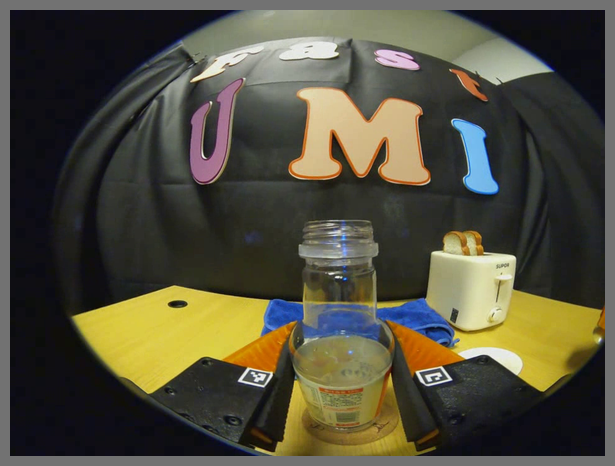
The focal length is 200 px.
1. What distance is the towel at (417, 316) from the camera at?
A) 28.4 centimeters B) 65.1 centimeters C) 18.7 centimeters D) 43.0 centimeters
A)
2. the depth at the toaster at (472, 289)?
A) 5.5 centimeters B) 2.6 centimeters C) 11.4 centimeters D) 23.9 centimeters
D)
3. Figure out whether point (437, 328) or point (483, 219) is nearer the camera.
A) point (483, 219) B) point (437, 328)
B)
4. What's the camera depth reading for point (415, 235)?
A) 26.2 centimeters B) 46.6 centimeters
B)
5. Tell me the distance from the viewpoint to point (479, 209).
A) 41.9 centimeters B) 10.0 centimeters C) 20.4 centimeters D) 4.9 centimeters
A)
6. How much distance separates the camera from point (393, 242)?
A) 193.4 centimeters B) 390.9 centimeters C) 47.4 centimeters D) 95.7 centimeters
C)
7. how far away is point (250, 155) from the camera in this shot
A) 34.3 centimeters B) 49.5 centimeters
B)
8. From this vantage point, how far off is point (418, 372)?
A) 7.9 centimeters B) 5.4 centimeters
B)
